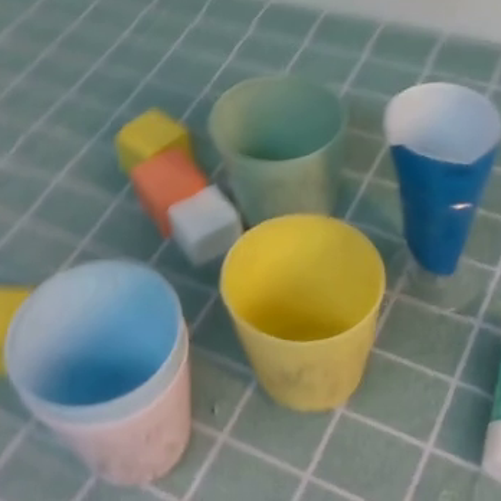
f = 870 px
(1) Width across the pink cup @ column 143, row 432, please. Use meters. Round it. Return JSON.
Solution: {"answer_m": 0.08}
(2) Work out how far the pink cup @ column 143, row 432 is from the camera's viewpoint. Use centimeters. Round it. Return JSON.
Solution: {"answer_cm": 39}
